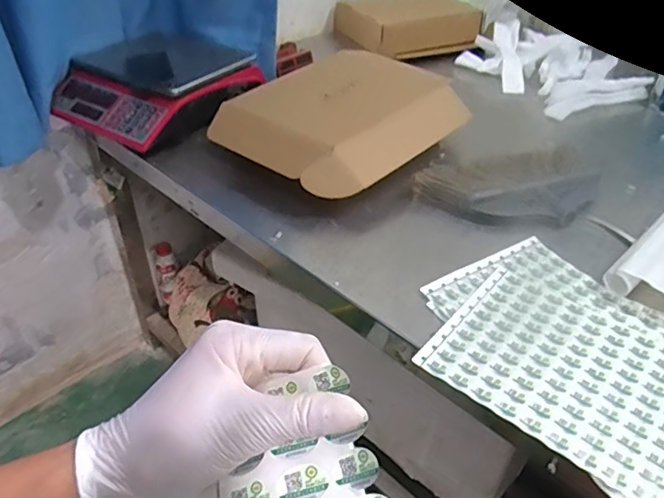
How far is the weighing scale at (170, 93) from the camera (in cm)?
103.4
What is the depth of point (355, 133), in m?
0.875
